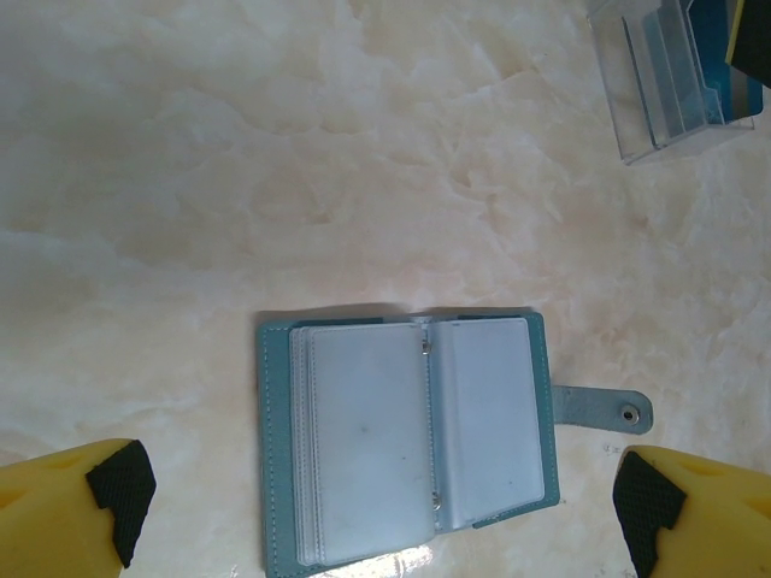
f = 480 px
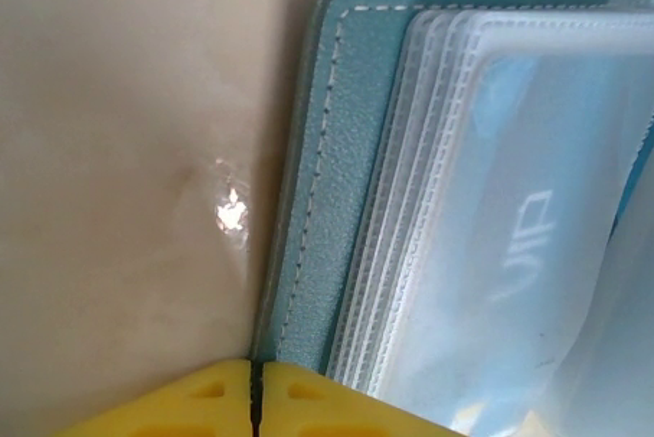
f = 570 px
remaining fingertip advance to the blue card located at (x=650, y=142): 23 millimeters
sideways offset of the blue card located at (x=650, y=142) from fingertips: right: 69 millimeters
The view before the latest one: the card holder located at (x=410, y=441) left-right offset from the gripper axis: right: 13 millimeters
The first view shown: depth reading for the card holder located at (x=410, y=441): 208 millimeters
